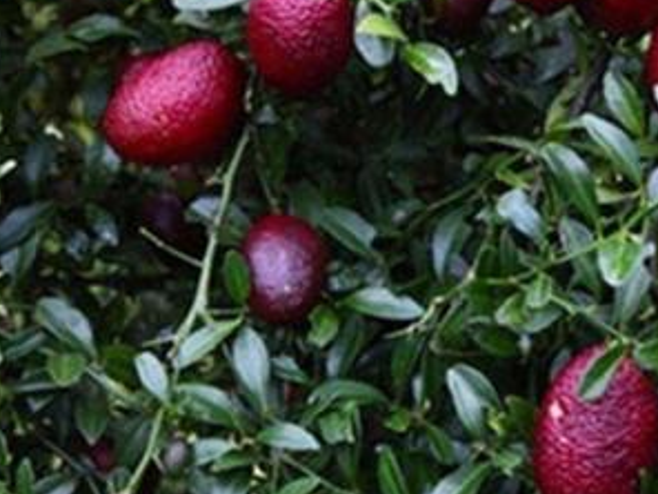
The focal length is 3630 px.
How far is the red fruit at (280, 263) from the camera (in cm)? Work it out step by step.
Opposite edges: (283, 214), (283, 325)
Actual span ≈ 2.7 cm
Span in pixels = 325 − 214 = 111 px
Distance = focal length × actual span ÷ span in pixels = 3630 × 2.7 ÷ 111 = 88.3 cm
